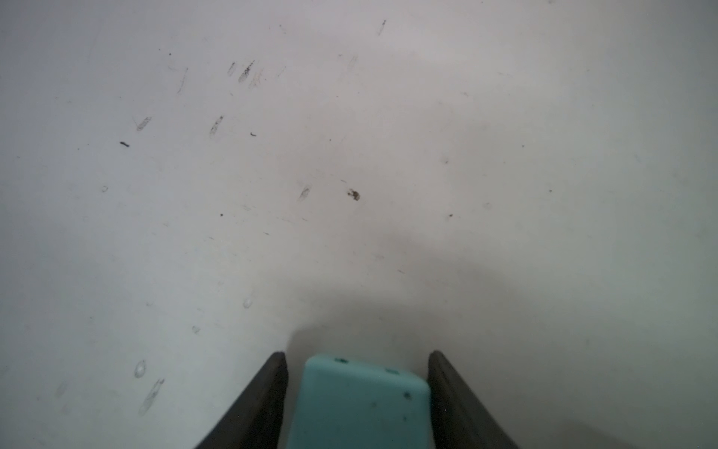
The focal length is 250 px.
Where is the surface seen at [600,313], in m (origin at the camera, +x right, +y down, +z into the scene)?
(0.101, 0.036, 0.105)

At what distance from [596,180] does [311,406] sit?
0.514ft

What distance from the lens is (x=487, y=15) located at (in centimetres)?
16.3

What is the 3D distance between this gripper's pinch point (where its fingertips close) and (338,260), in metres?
0.039

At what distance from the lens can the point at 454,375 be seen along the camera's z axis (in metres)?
0.080

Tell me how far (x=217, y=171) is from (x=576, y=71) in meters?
0.208

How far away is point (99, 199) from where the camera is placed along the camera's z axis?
121 millimetres

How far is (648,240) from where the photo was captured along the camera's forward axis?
0.114 m

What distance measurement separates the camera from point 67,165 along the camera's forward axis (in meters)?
0.127

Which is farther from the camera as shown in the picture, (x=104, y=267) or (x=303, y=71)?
(x=303, y=71)

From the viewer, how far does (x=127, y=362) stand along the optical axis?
9.9cm

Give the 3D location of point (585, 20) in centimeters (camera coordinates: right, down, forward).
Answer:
(14.6, -12.0, 16.2)

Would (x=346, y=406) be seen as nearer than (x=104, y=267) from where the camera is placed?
Yes

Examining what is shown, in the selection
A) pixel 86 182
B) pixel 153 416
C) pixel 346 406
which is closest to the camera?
pixel 346 406

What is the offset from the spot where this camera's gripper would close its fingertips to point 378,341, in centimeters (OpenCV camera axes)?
(0.9, -0.5, 0.8)

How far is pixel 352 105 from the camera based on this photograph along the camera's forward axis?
0.139 metres

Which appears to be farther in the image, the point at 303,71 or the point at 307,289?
the point at 303,71

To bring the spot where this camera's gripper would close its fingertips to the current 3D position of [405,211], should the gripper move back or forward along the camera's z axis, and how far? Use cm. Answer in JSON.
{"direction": "forward", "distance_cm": 2.5}

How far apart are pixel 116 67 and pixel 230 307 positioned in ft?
0.508

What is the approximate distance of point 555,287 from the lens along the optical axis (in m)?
0.108

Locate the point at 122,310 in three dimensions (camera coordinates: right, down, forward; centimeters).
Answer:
(-9.8, 3.5, 10.4)

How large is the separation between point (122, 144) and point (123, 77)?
4.5 cm

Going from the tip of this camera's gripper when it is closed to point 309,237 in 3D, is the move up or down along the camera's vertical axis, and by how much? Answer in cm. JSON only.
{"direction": "up", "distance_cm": 4.3}

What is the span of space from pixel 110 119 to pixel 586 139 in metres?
0.254

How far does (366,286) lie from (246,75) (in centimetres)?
13.1

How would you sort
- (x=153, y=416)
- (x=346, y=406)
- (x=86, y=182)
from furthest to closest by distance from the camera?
(x=86, y=182)
(x=153, y=416)
(x=346, y=406)

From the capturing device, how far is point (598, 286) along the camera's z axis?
10.8cm
